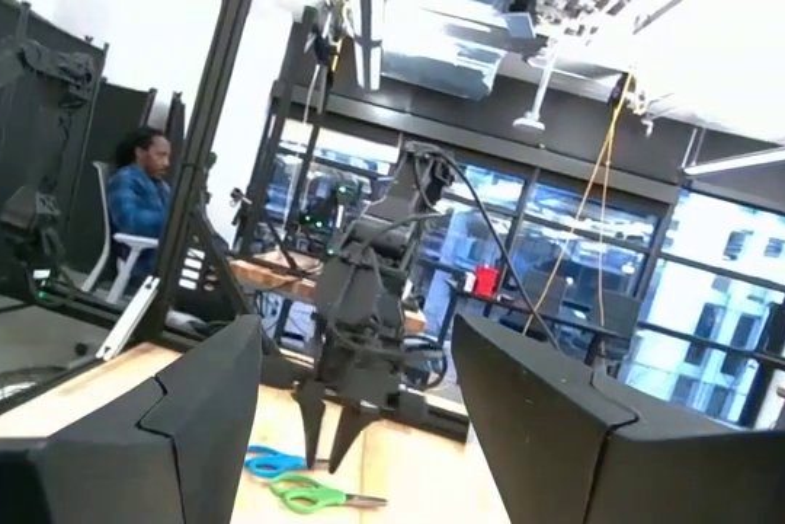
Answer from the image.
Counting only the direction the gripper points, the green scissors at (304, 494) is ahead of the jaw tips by 0.27 m.
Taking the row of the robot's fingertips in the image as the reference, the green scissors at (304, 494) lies below it.
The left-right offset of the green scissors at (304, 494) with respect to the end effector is 0.03 m left.
